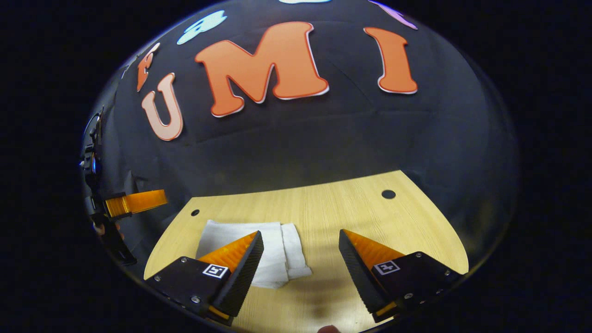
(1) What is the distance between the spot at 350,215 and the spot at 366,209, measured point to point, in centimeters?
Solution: The vector from the spot at 350,215 to the spot at 366,209 has a length of 6.1cm.
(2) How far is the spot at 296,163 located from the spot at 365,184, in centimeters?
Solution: A straight line from the spot at 296,163 to the spot at 365,184 would be 29.9cm long.
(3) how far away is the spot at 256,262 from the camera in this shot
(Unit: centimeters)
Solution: The spot at 256,262 sits 11.0cm from the camera.
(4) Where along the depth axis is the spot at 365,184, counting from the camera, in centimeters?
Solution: The spot at 365,184 appears at a camera distance of 56.0cm.
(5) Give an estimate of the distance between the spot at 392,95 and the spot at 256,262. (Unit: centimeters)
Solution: Measured point to point, the spot at 392,95 and the spot at 256,262 are 53.9cm apart.
